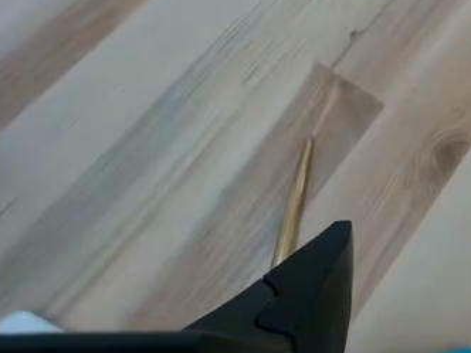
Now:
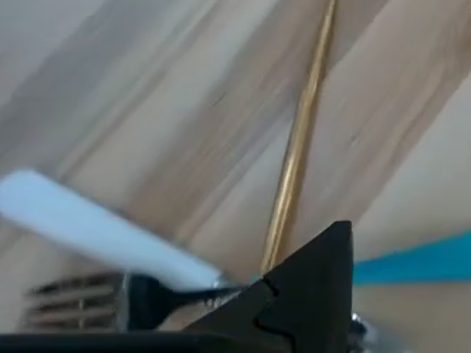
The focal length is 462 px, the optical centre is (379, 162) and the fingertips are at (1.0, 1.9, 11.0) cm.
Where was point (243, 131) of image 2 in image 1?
[229, 262]
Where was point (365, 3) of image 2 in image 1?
[339, 141]
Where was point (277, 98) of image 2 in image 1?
[259, 231]
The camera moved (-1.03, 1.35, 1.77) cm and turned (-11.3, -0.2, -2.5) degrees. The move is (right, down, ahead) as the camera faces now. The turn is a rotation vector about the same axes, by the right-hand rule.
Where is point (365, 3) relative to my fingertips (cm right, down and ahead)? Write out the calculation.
Match in image 1: (339, 141)
Lens distortion: small
Corrected for the turn = (339, 141) rotated by (11.3, 0.2, 2.5) degrees = (342, 46)
Shift in y = 46 - 3 = 43 px
Pixels from centre = 46 - 162 = -116 px
Depth = (focal length * move down - pixels from centre * move ahead) / shift = (462 * 1.35 - (-116) * 1.77) / 43 = (623.7 - (-205.32)) / 43 = 829.02 / 43 = 19.3 cm
Right of the camera = (x - centre x) * depth / focal length = (365 - 379) * 19.3 / 462 = -0.6 cm
Down from the camera = (y - centre y) * depth / focal length = (3 - 162) * 19.3 / 462 = -6.6 cm
Offset = (right, down, depth) - fingertips = (-0.6, -6.6, 19.3) - (1.0, 1.9, 11.0) = (-1.6, -8.5, 8.3) cm
Between the fingers? no
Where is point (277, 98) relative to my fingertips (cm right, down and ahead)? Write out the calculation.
Match in image 1: (259, 231)
Lens distortion: small
Corrected for the turn = (259, 231) rotated by (11.3, 0.2, 2.5) degrees = (261, 134)
Shift in y = 134 - 98 = 36 px
Pixels from centre = 134 - 162 = -28 px
Depth = (focal length * move down - pixels from centre * move ahead) / shift = (462 * 1.35 - (-28) * 1.77) / 36 = (623.7 - (-49.56)) / 36 = 673.26 / 36 = 18.7 cm
Right of the camera = (x - centre x) * depth / focal length = (277 - 379) * 18.7 / 462 = -4.1 cm
Down from the camera = (y - centre y) * depth / focal length = (98 - 162) * 18.7 / 462 = -2.6 cm
Offset = (right, down, depth) - fingertips = (-4.1, -2.6, 18.7) - (1.0, 1.9, 11.0) = (-5.1, -4.5, 7.7) cm
Between the fingers? no
